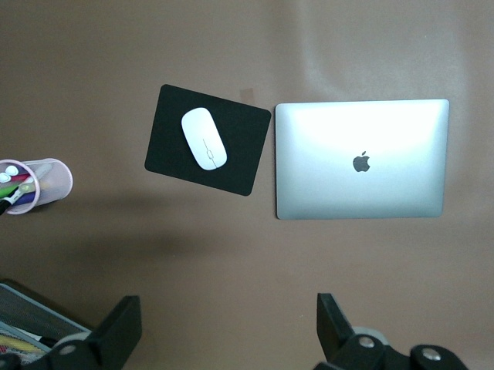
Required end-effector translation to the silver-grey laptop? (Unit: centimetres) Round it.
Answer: Right 20 cm, up 8 cm, forward 38 cm
